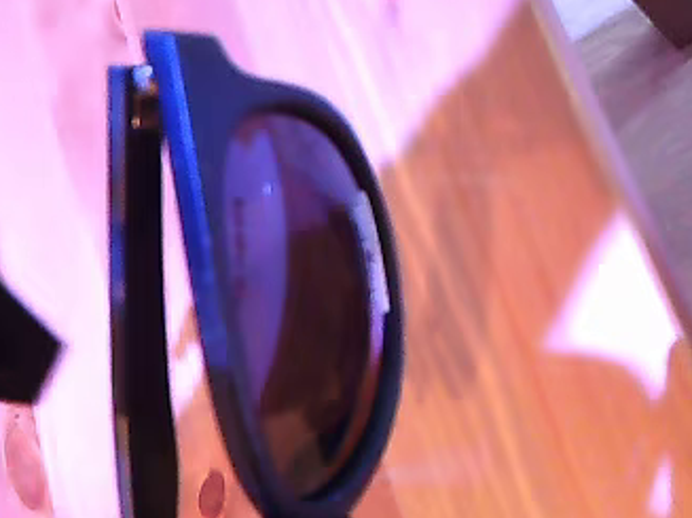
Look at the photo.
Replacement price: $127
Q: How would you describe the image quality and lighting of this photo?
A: The image is blurry, with harsh bright patches and a pink-purple tint.
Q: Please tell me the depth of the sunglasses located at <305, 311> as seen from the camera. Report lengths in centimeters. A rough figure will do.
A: approx. 13 cm
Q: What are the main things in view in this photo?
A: Dark sunglasses, a wooden surface, and a black tip at the left edge
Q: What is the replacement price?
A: The replacement price is $127.
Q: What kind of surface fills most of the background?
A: It is a wooden surface with visible grain and knots.
